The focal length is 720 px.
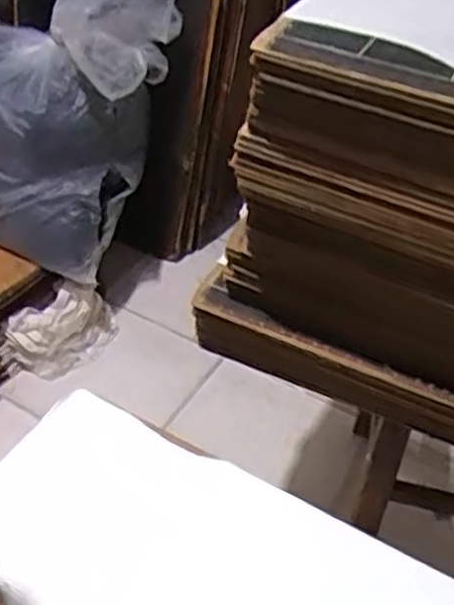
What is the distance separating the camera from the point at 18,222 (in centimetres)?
168.7

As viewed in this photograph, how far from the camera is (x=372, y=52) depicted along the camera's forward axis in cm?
78.0

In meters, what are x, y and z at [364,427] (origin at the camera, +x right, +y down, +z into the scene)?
(0.310, 0.282, 1.645)

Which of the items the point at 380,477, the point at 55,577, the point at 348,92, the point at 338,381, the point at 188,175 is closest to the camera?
the point at 55,577

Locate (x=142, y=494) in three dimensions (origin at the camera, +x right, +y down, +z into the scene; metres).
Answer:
(-0.080, 0.181, 0.680)

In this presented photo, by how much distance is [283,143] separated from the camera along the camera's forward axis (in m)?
0.804

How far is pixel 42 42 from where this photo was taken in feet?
5.666

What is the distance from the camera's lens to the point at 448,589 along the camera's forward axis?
1.919ft

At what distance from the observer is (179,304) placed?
1984 mm

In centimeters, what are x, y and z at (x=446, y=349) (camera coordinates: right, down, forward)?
(25.2, 5.3, 83.8)

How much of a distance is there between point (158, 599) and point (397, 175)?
48.5cm

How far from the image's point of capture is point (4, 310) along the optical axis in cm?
167.4

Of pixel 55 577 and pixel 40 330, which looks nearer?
pixel 55 577

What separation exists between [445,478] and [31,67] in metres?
1.338

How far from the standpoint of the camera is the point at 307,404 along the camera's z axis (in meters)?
1.709

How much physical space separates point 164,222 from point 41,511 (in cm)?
141.9

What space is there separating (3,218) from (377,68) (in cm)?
118.9

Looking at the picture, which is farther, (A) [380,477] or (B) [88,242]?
(B) [88,242]

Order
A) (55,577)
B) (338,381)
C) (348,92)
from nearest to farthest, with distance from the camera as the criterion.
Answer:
1. (55,577)
2. (348,92)
3. (338,381)

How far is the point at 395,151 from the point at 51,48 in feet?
3.890

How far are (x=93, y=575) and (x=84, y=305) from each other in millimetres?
1167

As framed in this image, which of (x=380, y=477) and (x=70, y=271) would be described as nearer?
(x=380, y=477)

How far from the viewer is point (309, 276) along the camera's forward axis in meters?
0.895
